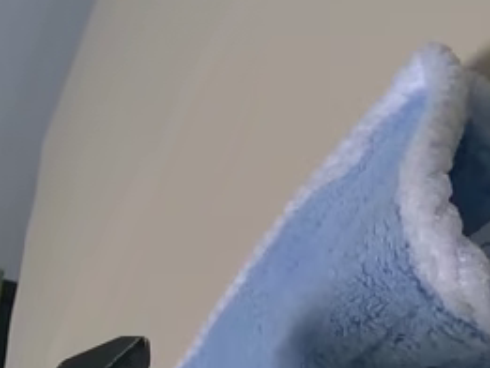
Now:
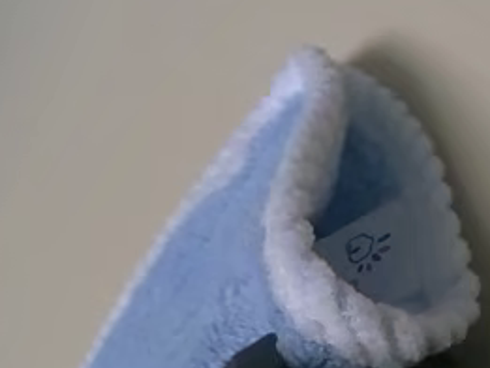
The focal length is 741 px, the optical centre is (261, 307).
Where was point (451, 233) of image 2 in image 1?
moved
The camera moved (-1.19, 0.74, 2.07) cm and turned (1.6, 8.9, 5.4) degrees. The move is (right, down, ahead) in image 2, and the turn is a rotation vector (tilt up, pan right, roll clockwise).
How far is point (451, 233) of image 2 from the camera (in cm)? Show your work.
Same point in image 1: it moved, so can't triangulate
Estimated depth ≈ 13.0 cm
